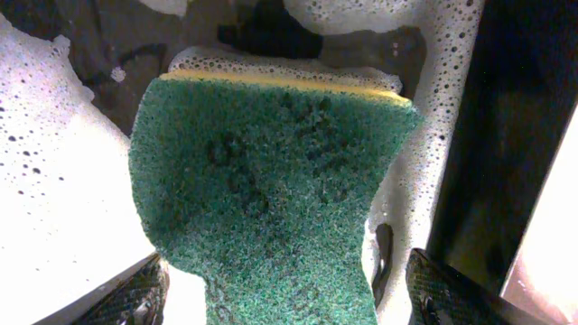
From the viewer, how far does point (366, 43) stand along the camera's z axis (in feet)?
0.281

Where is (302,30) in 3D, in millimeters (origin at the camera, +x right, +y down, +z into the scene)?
(4, -38, 84)

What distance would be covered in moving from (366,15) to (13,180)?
0.126 meters

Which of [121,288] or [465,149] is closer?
[121,288]

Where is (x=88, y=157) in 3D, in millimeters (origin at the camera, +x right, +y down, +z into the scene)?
(-67, -2, 97)

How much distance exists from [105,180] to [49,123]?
0.079ft

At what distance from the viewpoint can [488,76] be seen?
0.086m

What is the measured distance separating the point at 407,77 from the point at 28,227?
14.1 centimetres

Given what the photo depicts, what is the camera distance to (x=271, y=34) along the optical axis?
3.29 inches

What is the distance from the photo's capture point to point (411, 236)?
11.3 centimetres

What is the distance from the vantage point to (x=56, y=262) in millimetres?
111

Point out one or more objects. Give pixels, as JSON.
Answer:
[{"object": "green sponge", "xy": [262, 199]}]

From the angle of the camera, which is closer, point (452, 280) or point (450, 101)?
point (452, 280)

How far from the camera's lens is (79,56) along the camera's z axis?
0.279ft

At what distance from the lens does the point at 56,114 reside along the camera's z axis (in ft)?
0.299

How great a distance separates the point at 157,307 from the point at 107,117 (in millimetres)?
61

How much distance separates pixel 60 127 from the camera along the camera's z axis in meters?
0.093
